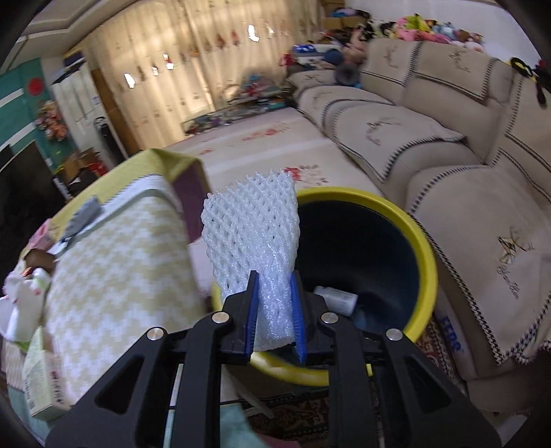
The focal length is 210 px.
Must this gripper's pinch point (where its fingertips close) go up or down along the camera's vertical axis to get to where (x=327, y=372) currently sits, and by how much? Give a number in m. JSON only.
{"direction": "down", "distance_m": 0.077}

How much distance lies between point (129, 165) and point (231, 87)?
2.517m

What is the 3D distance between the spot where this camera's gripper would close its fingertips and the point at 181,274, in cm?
14.0

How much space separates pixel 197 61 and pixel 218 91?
51.7cm

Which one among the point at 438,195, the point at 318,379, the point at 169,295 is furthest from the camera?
the point at 438,195

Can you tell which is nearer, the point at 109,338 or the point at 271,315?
the point at 271,315

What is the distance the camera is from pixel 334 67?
1.521 meters

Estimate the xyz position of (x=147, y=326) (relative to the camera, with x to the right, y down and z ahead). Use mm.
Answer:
(-105, 85, 140)

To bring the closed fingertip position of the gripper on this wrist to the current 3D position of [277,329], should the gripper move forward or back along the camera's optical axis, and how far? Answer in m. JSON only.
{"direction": "back", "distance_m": 0.024}

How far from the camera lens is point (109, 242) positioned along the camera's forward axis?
9.11 inches

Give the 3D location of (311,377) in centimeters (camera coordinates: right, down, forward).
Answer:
(3.0, 11.6, 13.1)

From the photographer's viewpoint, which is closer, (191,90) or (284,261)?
(284,261)

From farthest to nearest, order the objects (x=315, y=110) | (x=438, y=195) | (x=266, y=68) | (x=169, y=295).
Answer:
(x=266, y=68), (x=315, y=110), (x=438, y=195), (x=169, y=295)

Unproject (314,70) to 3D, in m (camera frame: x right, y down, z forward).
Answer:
(0.390, -1.485, 1.596)

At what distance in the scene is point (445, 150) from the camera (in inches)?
24.34

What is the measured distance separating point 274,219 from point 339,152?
1255 millimetres

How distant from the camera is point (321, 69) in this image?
1.574 m

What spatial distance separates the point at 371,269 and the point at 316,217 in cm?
11.8

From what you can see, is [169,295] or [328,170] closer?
[169,295]

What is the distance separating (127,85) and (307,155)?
2500mm

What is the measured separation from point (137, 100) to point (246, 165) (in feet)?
6.766

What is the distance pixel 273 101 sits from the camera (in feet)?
6.901

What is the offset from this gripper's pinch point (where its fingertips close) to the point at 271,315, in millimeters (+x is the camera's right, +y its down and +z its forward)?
(-2, 12, -22)

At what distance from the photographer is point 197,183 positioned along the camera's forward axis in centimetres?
52.3

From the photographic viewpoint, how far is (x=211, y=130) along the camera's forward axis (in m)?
2.120

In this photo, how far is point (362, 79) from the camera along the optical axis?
143.4 centimetres

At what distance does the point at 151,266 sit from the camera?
0.624 ft
